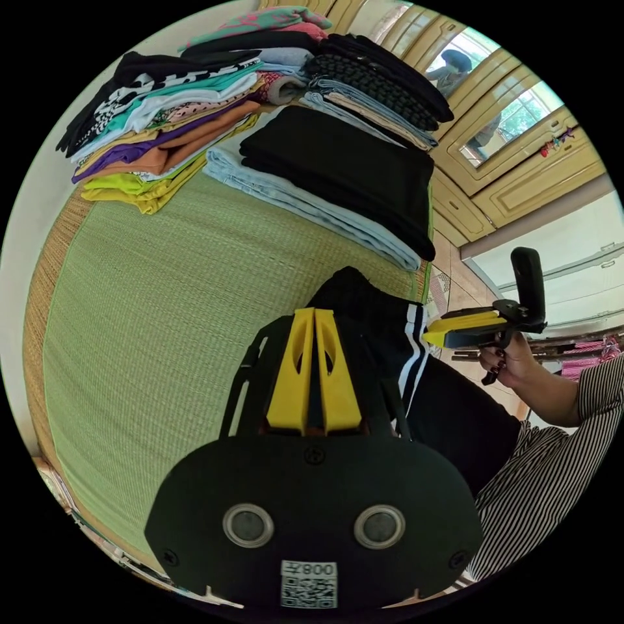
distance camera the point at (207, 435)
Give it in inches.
8.8 in
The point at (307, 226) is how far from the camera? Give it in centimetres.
29.3 cm
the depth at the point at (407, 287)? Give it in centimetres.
32.3 cm
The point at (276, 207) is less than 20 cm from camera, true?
No
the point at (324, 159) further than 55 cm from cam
No
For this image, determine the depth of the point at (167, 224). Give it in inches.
9.5 in
